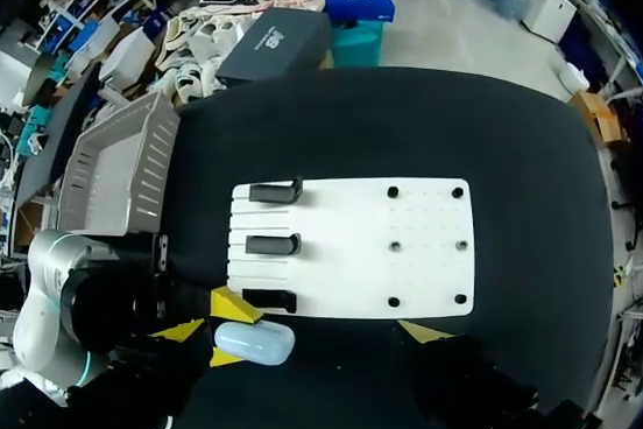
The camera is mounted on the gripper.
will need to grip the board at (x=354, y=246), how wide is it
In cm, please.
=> 15.8 centimeters.
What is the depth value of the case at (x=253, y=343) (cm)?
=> 14.6 centimeters.
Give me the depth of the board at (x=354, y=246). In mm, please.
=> 267 millimeters.
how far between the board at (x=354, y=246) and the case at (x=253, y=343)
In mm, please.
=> 161 millimeters.
